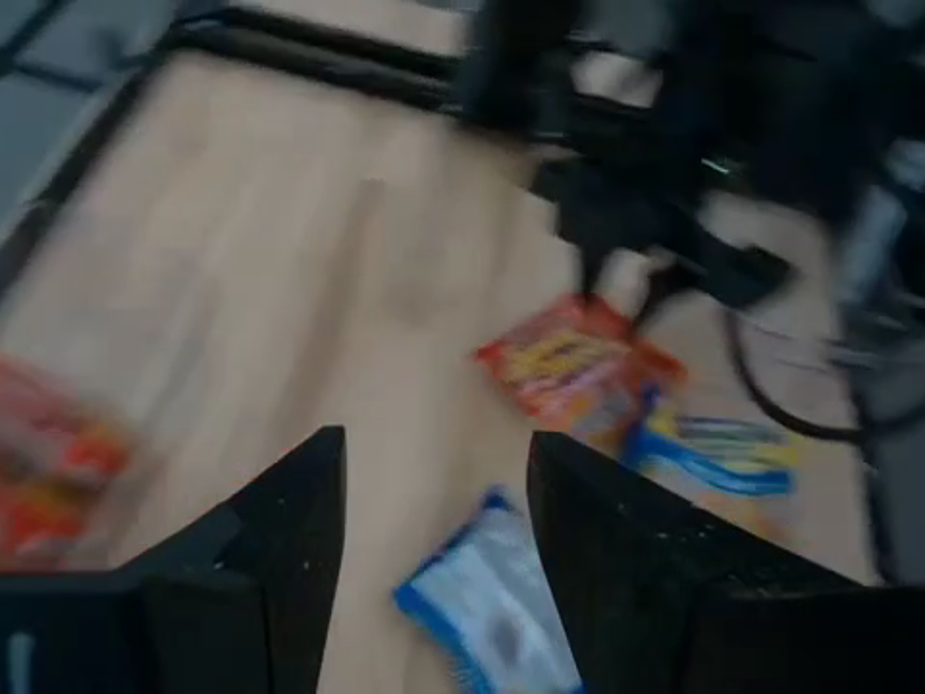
[request] Relative to the orange packet at x=563, y=363, does the gripper go toward or away from it when sliding slightly left in the camera's view?
[reply] away from
[request] If this image is rotated 90 degrees counterclockwise, would the orange packet at x=563, y=363 end up above or below the gripper?
[reply] above
